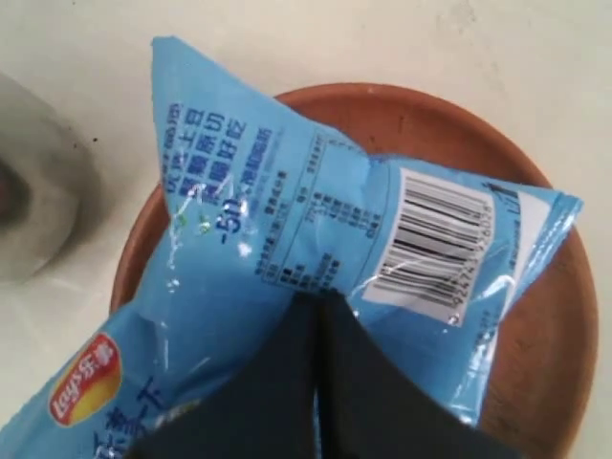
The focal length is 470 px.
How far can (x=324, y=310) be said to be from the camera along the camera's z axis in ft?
0.348

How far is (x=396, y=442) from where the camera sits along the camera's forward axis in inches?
2.28

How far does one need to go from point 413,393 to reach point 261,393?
2.4 centimetres

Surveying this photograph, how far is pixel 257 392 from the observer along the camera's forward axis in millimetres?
72

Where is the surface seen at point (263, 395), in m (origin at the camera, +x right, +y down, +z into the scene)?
(-0.006, 0.028, 0.071)

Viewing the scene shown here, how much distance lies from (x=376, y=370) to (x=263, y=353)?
0.020 m

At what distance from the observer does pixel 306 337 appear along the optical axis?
9.4 centimetres

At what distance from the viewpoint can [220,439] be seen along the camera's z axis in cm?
5.6

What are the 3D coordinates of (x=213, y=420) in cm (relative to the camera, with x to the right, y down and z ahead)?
(-1.2, 2.8, 6.2)

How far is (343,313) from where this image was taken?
0.105 metres

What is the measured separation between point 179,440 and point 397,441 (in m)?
0.026

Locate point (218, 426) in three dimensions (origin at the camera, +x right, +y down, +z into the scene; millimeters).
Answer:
(-11, 27, 60)

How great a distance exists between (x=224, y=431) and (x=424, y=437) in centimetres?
2.5

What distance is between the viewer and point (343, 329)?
0.097 meters

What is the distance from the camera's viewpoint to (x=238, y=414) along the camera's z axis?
0.065 meters

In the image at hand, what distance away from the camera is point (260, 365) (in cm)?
8.1
